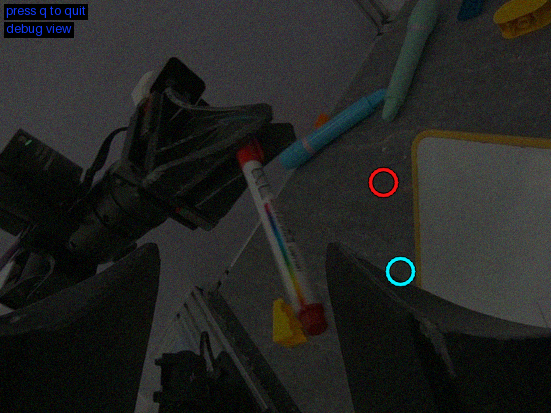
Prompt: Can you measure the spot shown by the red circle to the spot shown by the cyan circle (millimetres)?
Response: 151 mm

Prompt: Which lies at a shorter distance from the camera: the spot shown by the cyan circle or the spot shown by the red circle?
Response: the spot shown by the cyan circle

